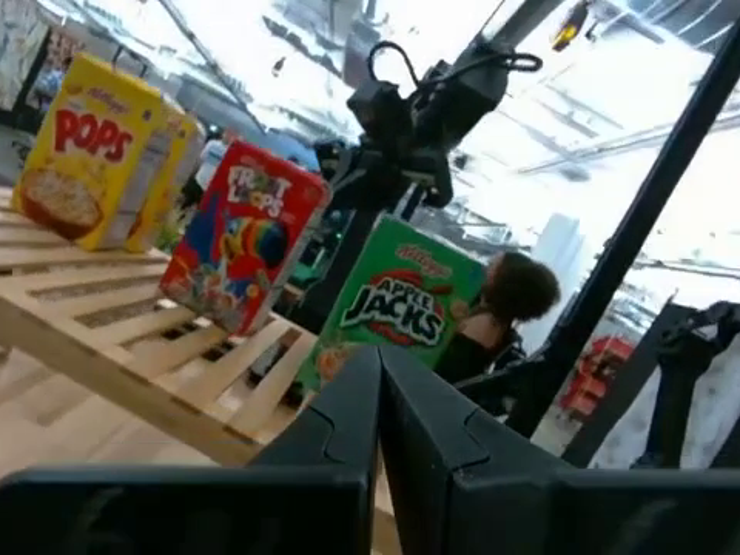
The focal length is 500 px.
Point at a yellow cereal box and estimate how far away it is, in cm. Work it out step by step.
Pixel: (97, 154)
Edge pixels: (60, 233), (135, 77)
Size in the image = sqrt((135 - 60)^2 + (233 - 77)^2) = 173 px
Actual size ≈ 12.5 cm
Depth = focal length * actual size / size in the image = 500 * 12.5 / 173 = 36.1 cm
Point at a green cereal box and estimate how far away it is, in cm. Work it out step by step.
Pixel: (413, 282)
Edge pixels: (337, 297), (441, 351)
Size in the image = sqrt((441 - 337)^2 + (351 - 297)^2) = 117 px
Actual size ≈ 7.2 cm
Depth = focal length * actual size / size in the image = 500 * 7.2 / 117 = 30.8 cm
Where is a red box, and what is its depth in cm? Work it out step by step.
Pixel: (256, 221)
Edge pixels: (204, 315), (286, 161)
Size in the image = sqrt((286 - 204)^2 + (315 - 161)^2) = 174 px
Actual size ≈ 12.1 cm
Depth = focal length * actual size / size in the image = 500 * 12.1 / 174 = 34.8 cm
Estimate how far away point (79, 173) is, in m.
0.359
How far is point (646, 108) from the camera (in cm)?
352.1
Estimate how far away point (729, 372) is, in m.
2.672
